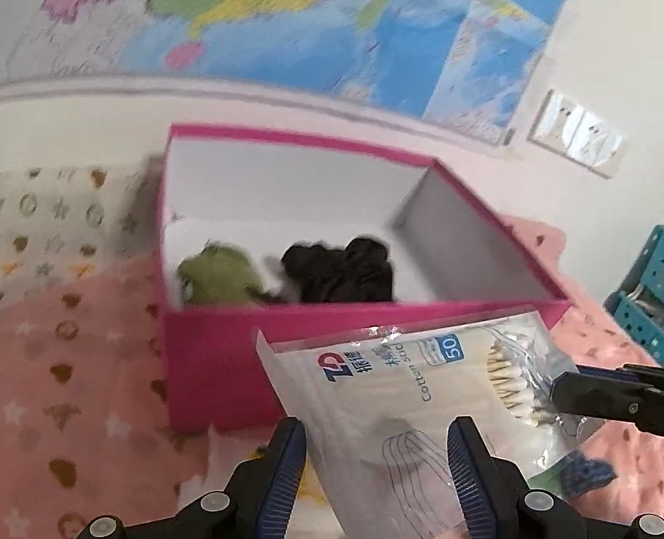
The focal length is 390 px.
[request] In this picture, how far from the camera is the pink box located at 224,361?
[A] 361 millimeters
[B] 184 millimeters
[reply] [B] 184 millimeters
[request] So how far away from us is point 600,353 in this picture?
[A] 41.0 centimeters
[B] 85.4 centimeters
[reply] [A] 41.0 centimeters
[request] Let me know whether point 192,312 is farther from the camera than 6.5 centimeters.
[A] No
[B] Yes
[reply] [B] Yes
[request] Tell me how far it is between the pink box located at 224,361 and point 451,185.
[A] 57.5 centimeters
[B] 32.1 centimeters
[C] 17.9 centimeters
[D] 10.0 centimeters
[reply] [B] 32.1 centimeters
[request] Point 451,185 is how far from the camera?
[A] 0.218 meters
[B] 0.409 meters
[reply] [B] 0.409 meters
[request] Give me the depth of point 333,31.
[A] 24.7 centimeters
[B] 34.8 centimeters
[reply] [B] 34.8 centimeters
